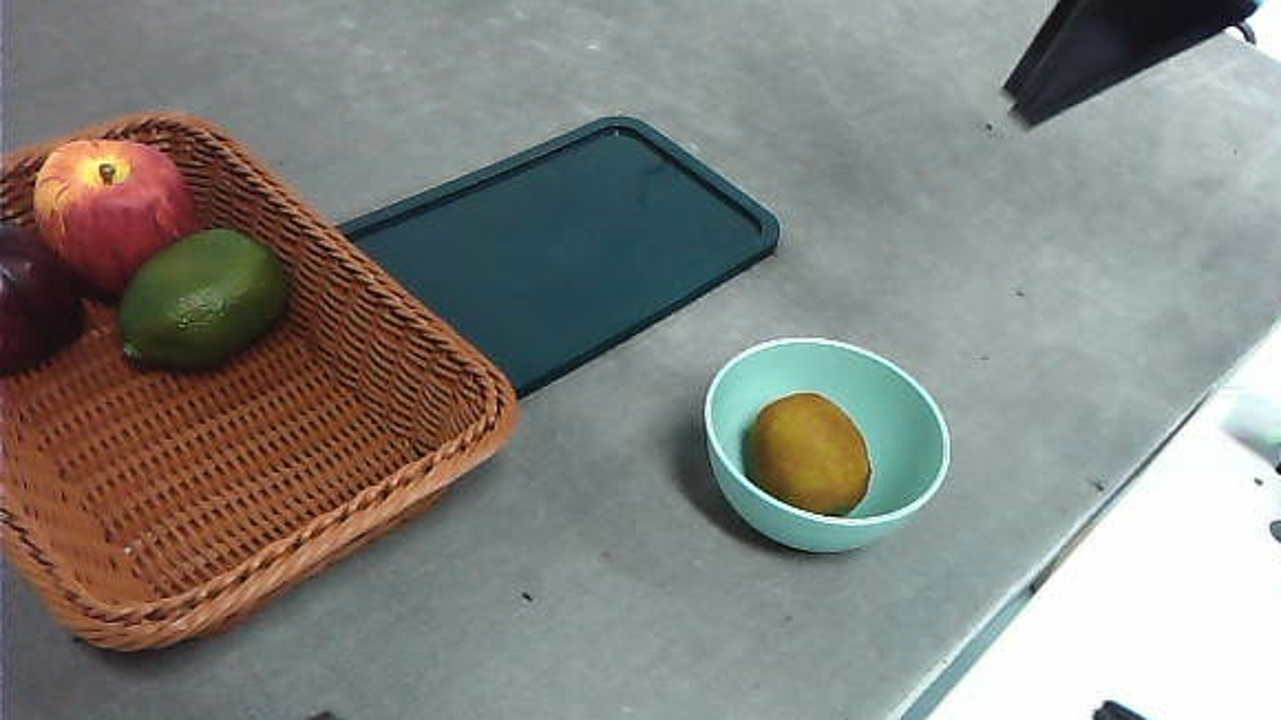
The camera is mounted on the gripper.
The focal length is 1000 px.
1. Tell me the width of the red apple at pixel (115, 204) in the real world. Answer in millimetres. Spell it out.
Sixty-seven millimetres
2. Need to know how long the green fruit at pixel (208, 294) is before moving on. Answer in millimetres. Spell it out.
Seventy-eight millimetres
3. At what distance from the camera does the green fruit at pixel (208, 294) appear in millimetres? Spell it out.
Four hundred sixty-five millimetres
